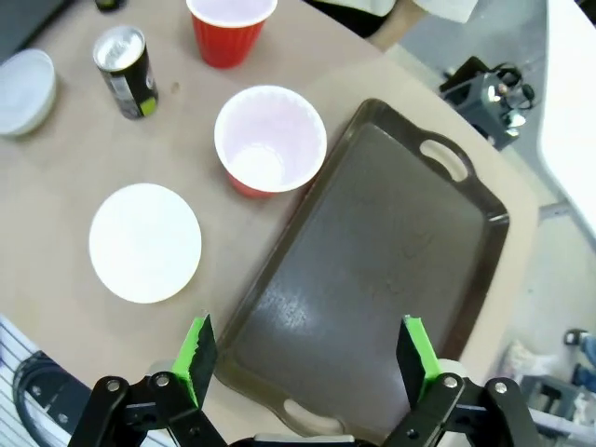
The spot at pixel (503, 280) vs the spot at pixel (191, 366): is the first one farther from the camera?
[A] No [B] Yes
[B]
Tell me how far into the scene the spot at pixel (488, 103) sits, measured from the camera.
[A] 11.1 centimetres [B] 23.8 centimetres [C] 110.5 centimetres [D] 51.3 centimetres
[C]
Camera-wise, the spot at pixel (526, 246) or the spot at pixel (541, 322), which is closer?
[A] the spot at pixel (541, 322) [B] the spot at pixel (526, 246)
[B]
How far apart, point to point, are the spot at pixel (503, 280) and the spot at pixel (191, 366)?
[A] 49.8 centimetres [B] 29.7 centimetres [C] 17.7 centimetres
[A]
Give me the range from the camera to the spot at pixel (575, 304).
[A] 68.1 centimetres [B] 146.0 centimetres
[B]
